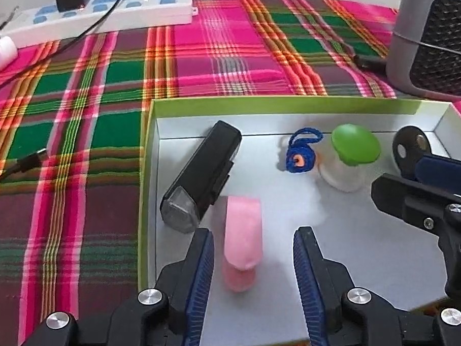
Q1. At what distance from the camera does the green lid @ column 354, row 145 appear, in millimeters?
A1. Roughly 181 mm.

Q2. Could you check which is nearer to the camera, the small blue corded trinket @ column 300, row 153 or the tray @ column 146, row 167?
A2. the tray

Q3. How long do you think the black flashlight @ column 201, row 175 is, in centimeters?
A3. Looks like 6.8 cm.

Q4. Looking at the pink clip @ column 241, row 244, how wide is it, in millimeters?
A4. roughly 18 mm

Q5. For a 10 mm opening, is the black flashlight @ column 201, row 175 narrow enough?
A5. No.

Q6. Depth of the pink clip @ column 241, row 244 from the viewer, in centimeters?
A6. Close to 13.9 cm.

